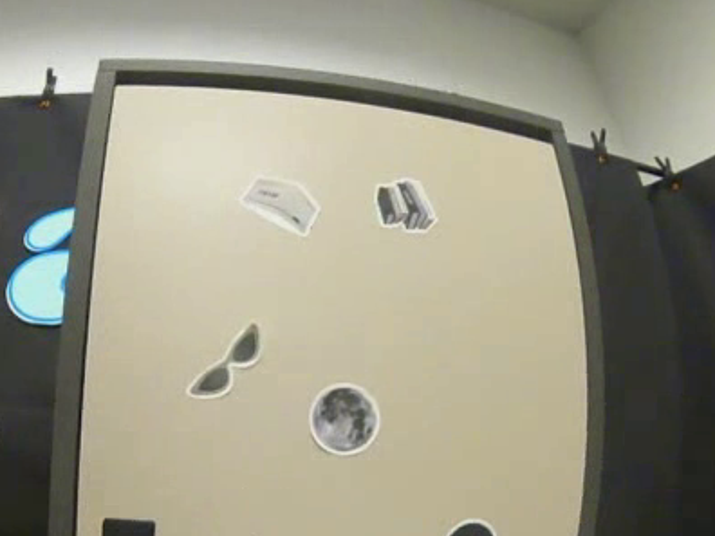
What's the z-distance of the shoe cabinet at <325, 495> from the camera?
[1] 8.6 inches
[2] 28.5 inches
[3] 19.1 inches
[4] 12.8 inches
4
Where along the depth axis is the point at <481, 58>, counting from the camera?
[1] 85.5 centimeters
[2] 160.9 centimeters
2
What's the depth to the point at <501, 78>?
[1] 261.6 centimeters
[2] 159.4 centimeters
2
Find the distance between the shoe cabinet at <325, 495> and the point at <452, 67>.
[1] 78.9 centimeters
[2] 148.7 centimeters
2
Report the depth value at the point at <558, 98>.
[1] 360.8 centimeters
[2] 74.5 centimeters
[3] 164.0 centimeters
3
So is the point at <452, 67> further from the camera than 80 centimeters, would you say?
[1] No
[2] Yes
2
